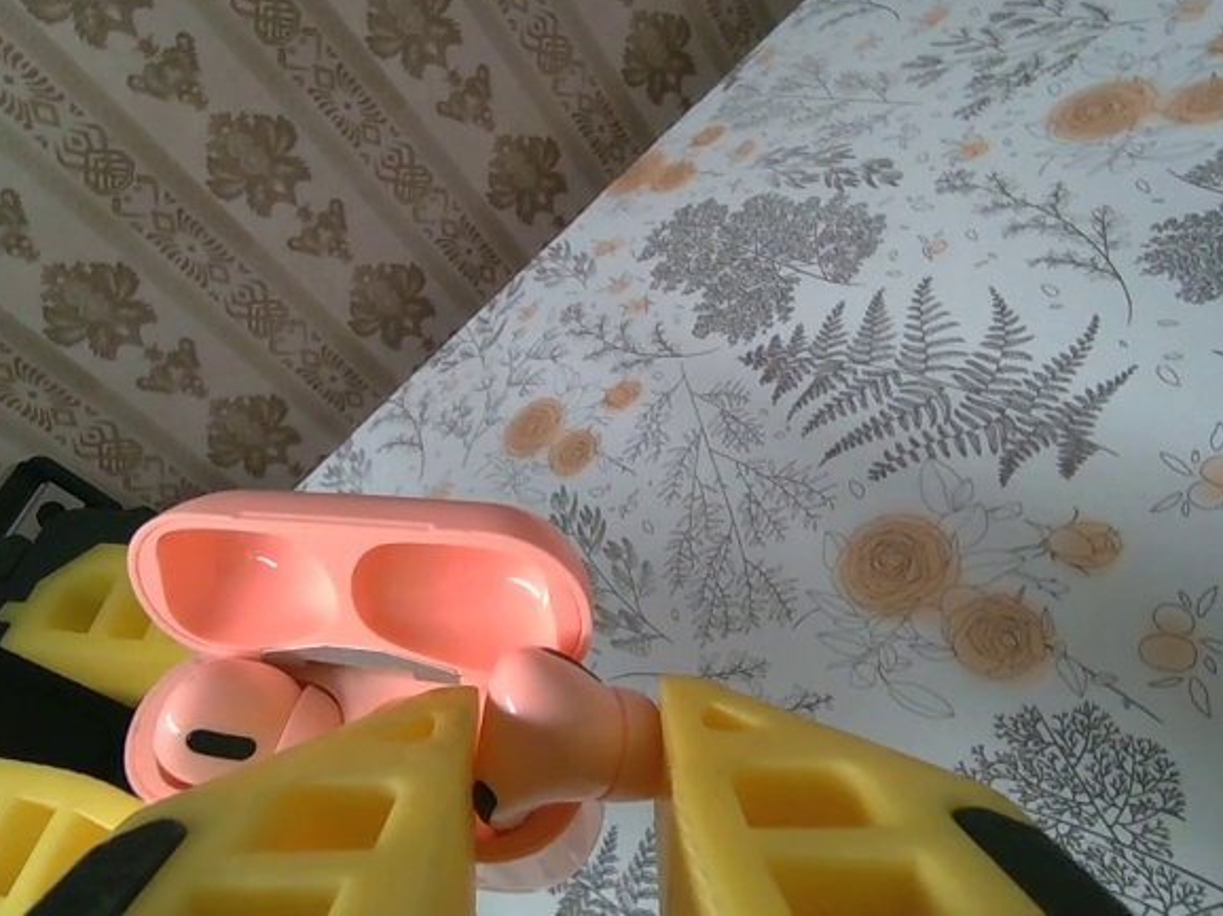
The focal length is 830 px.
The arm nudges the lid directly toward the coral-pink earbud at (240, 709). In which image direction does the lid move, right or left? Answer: left
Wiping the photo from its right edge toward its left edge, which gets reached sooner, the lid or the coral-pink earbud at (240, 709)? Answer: the lid
